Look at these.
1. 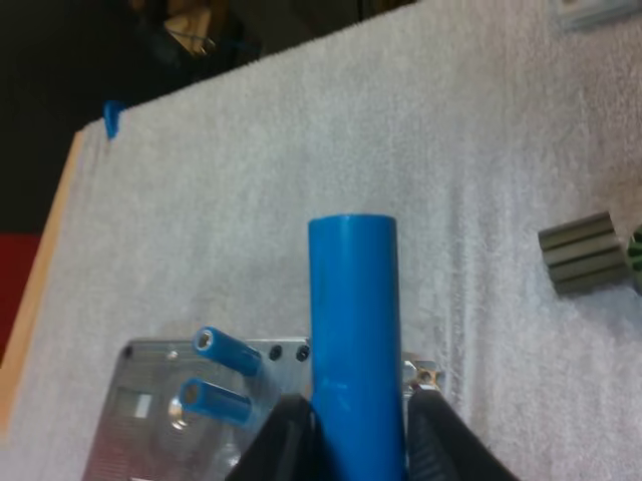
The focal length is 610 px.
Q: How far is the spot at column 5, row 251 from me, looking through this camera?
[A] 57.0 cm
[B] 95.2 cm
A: B
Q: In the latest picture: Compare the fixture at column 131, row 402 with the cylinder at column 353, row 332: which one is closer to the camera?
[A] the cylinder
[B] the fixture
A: A
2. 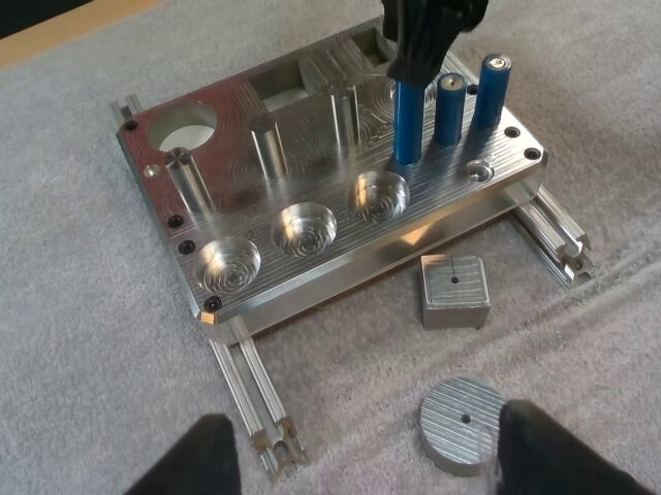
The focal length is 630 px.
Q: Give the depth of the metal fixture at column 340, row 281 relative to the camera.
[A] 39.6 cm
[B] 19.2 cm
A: A
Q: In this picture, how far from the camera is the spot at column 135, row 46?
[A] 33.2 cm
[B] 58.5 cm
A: B
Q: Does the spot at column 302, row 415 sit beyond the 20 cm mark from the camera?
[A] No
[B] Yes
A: B
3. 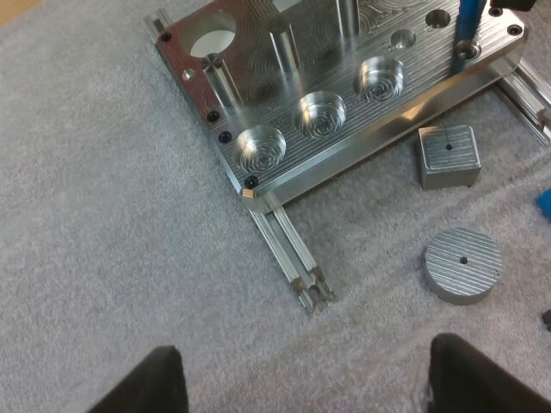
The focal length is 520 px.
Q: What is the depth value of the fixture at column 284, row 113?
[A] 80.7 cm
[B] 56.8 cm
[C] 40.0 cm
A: C
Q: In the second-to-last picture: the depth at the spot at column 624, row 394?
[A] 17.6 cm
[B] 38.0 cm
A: B
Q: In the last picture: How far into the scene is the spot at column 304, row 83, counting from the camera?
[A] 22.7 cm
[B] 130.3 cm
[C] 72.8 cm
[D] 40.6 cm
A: D
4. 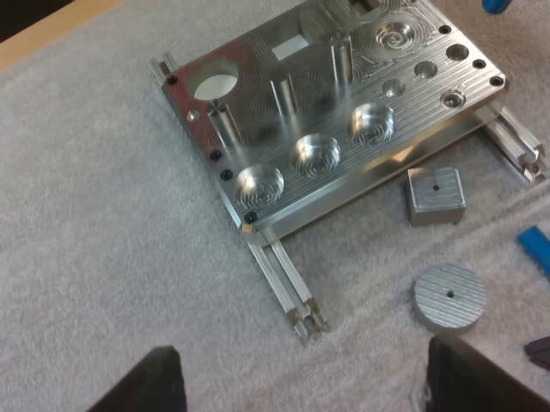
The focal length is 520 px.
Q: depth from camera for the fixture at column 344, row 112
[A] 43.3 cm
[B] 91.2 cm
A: A
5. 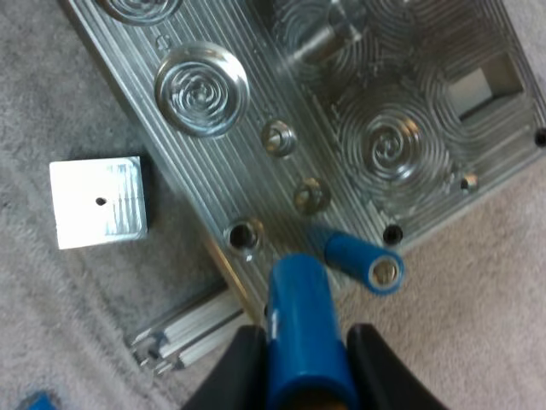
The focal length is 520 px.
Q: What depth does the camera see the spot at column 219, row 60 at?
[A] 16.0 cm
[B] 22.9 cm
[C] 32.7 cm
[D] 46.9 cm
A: B
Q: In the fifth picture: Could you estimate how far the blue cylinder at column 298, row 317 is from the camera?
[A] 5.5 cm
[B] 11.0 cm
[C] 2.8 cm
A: B
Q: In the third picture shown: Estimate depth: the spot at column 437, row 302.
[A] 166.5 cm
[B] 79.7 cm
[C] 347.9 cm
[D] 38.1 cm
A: D
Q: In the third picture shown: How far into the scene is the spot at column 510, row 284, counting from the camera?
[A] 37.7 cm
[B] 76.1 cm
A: A
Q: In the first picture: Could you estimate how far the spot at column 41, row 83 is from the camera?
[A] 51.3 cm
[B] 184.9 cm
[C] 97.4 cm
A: C
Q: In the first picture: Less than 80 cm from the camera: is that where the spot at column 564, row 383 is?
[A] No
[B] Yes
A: B
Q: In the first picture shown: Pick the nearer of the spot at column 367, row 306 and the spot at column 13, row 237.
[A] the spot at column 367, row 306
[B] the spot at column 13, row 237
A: A
